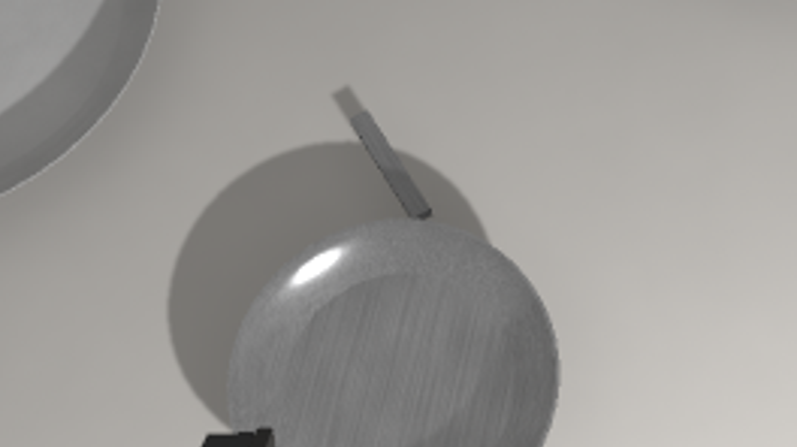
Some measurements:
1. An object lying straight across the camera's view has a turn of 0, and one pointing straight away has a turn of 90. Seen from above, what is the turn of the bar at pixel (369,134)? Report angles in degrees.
61°
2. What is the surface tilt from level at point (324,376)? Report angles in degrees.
0°
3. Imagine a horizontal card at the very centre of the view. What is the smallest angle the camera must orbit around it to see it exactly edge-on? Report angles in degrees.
65°
